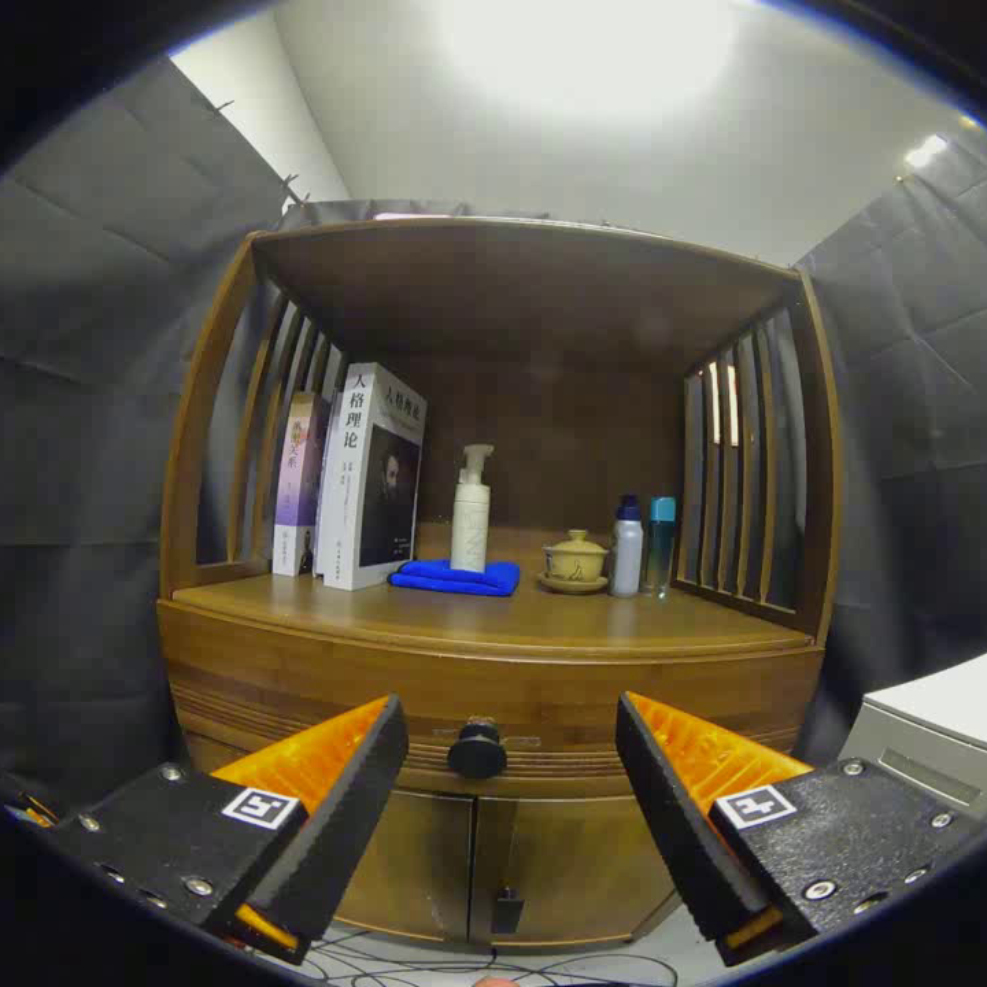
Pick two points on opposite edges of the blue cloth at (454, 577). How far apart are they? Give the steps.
Real size ≈ 17.0 cm
Edge pixels: (391, 575), (520, 580)
Size in the image = sqrt((520 - 391)^2 + (580 - 575)^2) = 129 px
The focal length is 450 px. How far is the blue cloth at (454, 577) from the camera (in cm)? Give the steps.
Depth = focal length * real size / size in the image = 450 * 17.0 / 129 = 59.3 cm
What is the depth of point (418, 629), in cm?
36.3
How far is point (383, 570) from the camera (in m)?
0.580
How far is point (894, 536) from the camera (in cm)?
83.1
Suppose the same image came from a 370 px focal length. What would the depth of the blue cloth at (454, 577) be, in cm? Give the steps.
Depth = focal length * real size / size in the image = 370 * 17.0 / 129 = 48.8 cm
